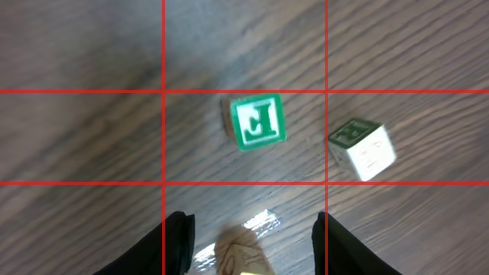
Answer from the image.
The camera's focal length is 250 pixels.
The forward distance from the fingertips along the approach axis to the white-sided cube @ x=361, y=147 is 75 mm.
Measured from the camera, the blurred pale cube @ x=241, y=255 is 184 mm away.
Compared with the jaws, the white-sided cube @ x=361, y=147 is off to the right.
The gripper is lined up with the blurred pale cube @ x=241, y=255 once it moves 2 mm left and 87 mm down.
